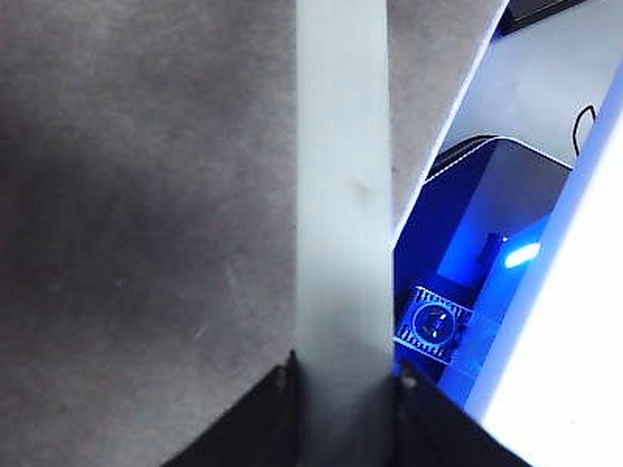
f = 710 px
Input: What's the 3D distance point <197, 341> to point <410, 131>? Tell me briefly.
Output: approx 98 millimeters
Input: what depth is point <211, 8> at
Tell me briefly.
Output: 236 millimeters from the camera.
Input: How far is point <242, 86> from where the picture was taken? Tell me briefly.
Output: Close to 234 millimeters.
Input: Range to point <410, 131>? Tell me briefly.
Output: Looks like 235 millimeters.
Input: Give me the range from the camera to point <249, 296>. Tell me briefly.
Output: It's 227 millimeters away.
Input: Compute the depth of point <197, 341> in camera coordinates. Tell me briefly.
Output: 224 millimeters.
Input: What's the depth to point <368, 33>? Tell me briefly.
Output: Point <368, 33> sits about 121 millimeters away.
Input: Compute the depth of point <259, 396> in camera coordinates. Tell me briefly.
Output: The depth is 114 millimeters.
